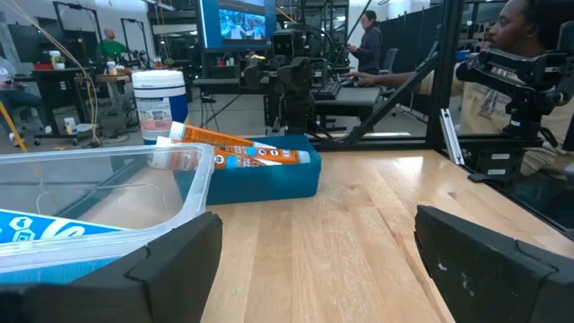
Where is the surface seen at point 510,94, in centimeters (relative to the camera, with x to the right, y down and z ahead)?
(57.0, -17.9, 73.9)

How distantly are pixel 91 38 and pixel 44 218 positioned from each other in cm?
500.3

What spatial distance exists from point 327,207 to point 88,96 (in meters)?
4.531

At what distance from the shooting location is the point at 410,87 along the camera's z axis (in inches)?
27.77

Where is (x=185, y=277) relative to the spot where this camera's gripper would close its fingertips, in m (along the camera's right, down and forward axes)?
(-0.037, 0.011, -0.034)

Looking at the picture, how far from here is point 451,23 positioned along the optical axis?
2.144ft

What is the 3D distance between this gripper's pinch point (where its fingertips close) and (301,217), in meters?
0.353

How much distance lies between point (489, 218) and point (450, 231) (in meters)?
0.440

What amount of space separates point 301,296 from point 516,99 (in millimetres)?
778

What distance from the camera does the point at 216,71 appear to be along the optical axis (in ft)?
4.156

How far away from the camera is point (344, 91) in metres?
1.304

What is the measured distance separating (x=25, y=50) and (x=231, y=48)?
12.135 ft

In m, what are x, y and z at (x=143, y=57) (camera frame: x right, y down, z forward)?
(-2.226, -1.620, 4.383)

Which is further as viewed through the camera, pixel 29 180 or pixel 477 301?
pixel 29 180

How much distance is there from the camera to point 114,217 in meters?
0.318

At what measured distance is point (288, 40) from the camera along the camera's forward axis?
0.558 metres

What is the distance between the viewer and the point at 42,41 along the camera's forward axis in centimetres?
356.6

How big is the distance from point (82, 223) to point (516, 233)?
52.4 cm

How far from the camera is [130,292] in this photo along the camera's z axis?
0.055 m

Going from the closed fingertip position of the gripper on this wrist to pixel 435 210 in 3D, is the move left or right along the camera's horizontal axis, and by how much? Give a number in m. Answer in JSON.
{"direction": "right", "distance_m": 0.039}

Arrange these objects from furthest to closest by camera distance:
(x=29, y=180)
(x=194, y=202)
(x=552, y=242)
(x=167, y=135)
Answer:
(x=167, y=135) → (x=552, y=242) → (x=29, y=180) → (x=194, y=202)

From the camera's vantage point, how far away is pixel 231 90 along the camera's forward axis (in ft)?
4.087

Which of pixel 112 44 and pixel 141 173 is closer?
pixel 141 173

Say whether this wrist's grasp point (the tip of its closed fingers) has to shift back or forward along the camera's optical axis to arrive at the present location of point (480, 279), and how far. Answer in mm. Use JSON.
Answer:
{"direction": "back", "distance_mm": 37}

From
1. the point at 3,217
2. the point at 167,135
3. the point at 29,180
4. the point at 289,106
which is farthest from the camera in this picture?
the point at 289,106

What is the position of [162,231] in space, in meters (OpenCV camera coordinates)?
(-0.072, 0.038, 0.164)

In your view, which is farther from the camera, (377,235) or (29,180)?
(377,235)
